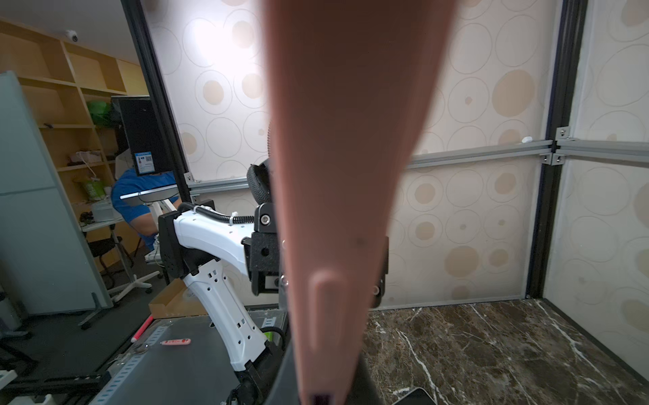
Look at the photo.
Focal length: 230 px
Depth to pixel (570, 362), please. about 0.497 m
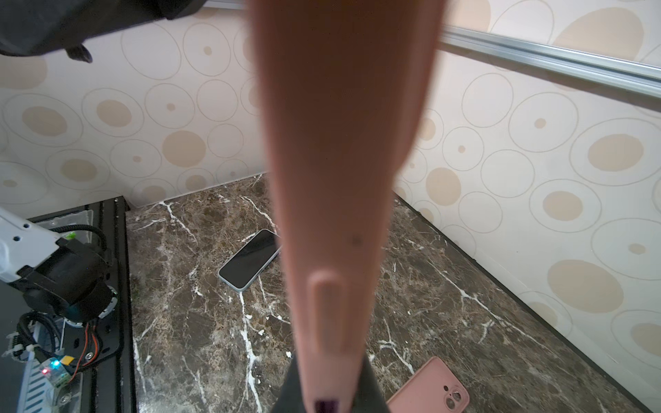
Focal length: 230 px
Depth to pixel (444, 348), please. about 0.442 m
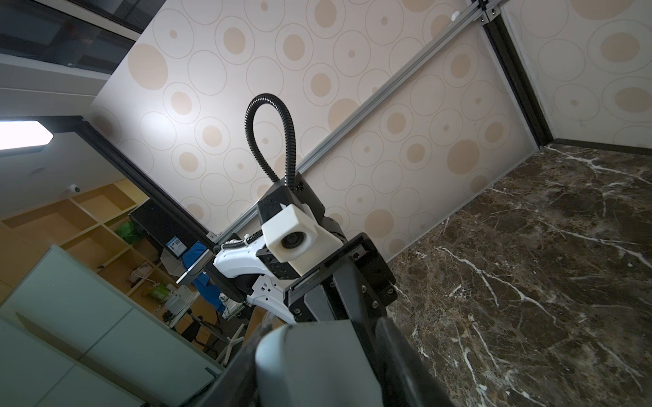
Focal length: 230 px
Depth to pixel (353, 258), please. about 0.223 m
